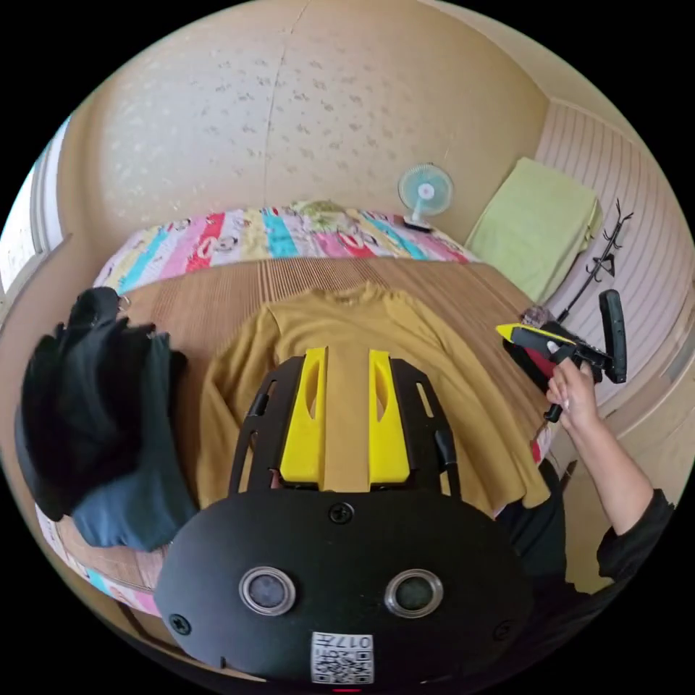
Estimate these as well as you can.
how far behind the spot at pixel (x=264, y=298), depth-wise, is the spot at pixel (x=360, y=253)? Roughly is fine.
13 inches.
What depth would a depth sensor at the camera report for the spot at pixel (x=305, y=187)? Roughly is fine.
47 inches.
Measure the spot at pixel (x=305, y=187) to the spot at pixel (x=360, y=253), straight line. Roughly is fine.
35 inches.
